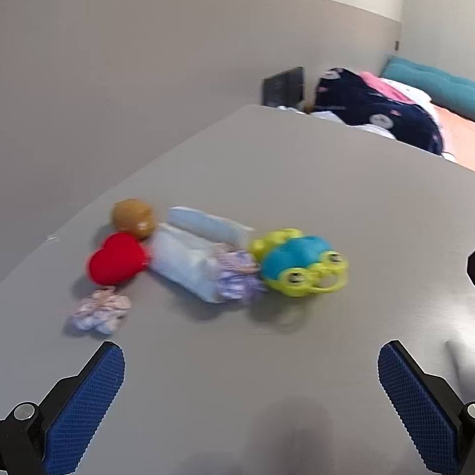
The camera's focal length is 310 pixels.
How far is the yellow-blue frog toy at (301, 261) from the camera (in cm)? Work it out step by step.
True size: about 5.8 cm
Edge pixels: (260, 268), (342, 255)
Apparent size = sqrt((342 - 260)^2 + (268 - 255)^2) = 83 px
Depth = focal length * true size / apparent size = 310 * 5.8 / 83 = 21.7 cm
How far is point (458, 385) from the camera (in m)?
0.17
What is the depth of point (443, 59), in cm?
185.8
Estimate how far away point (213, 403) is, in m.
0.17
